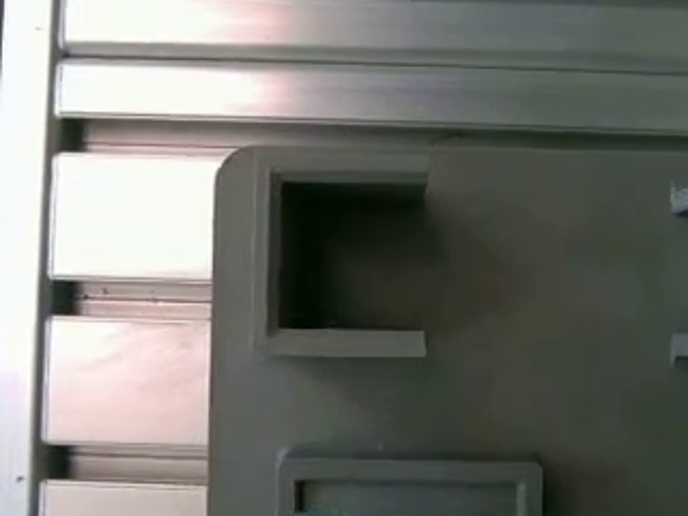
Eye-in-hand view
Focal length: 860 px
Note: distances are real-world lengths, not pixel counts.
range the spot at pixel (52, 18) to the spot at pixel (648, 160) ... 148 mm
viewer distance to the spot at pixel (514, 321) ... 198 mm
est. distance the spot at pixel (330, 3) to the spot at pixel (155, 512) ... 131 mm
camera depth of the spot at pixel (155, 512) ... 204 mm
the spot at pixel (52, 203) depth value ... 209 mm
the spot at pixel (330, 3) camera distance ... 211 mm
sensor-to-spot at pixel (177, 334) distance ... 206 mm
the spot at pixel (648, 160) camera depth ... 201 mm
